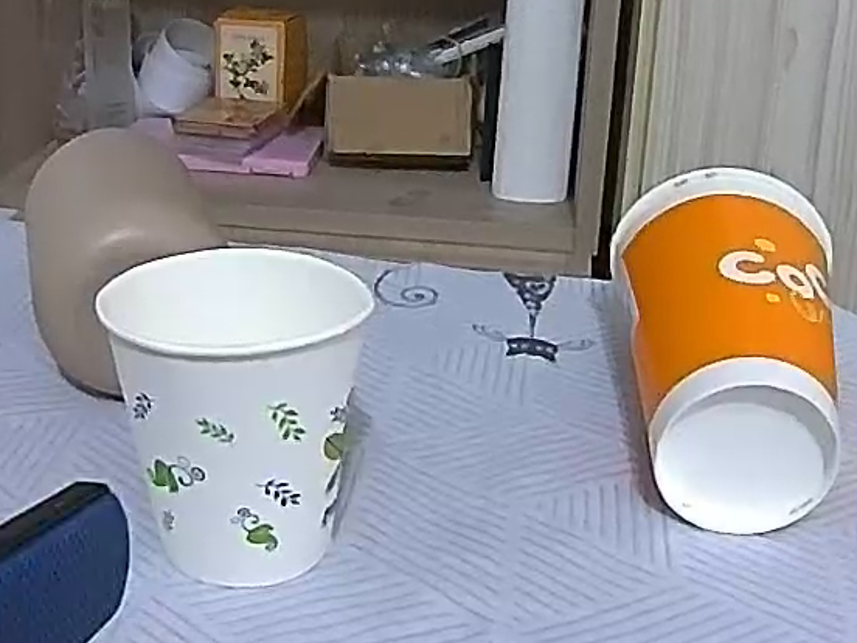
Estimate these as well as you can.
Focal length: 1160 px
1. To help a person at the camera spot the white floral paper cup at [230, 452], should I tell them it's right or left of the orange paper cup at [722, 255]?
left
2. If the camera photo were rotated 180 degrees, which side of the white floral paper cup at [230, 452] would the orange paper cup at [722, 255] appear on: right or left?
left
